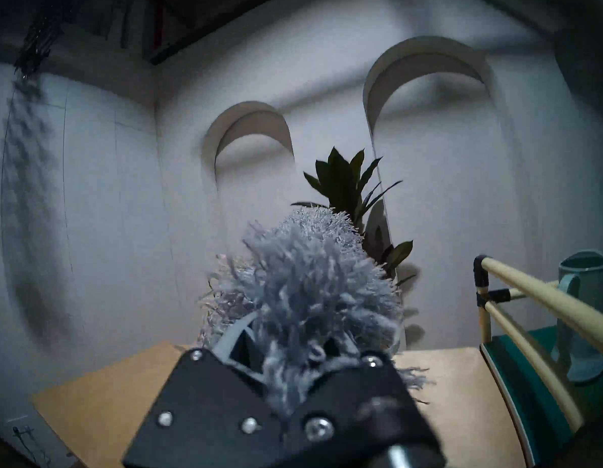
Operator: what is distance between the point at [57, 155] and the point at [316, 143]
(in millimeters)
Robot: 1634 millimeters
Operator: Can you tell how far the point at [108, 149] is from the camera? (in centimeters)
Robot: 155.3 centimeters
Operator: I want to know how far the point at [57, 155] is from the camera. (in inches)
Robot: 47.3 inches
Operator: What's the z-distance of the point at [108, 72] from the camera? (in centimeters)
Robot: 156.6 centimeters
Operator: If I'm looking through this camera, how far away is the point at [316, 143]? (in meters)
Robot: 1.553 meters
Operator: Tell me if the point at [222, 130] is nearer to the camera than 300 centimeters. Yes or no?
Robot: yes
